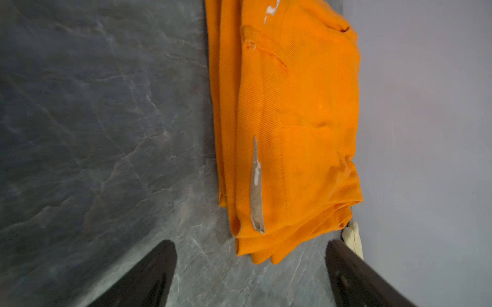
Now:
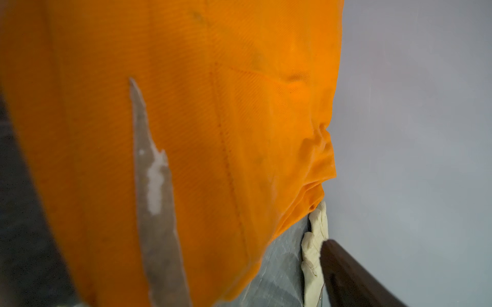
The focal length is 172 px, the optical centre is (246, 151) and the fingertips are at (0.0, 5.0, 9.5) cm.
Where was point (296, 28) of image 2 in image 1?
[322, 94]
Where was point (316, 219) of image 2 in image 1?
[349, 237]
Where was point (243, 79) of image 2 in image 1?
[293, 131]
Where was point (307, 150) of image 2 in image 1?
[333, 174]
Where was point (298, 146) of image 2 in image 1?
[326, 171]
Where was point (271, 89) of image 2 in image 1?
[307, 134]
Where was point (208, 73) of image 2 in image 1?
[278, 132]
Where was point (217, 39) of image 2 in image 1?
[283, 117]
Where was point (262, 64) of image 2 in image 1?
[302, 122]
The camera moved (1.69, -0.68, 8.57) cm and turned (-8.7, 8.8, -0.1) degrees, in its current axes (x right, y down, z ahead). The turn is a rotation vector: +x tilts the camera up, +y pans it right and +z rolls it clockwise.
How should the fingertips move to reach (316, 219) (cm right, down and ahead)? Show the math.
Match in image 1: (349, 237)
Lens distortion: small, but non-square pixels can throw off triangulation
Depth: about 29.5 cm
Right of the camera: about 12.1 cm
Down from the camera: about 11.0 cm
From the fingertips = (right, down, depth) - fingertips = (12.1, 11.0, 29.5) - (0.0, 5.0, 9.5) = (12.1, 6.0, 20.0) cm
If I closed now, would that point be between the fingertips? no
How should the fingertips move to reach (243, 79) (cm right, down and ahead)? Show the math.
Match in image 1: (293, 131)
Lens distortion: small, but non-square pixels can throw off triangulation
Depth: about 9.0 cm
Right of the camera: about -0.2 cm
Down from the camera: about -3.5 cm
From the fingertips = (right, down, depth) - fingertips = (-0.2, -3.5, 9.0) - (0.0, 5.0, 9.5) = (-0.2, -8.5, -0.5) cm
If I closed now, would that point be between the fingertips? no
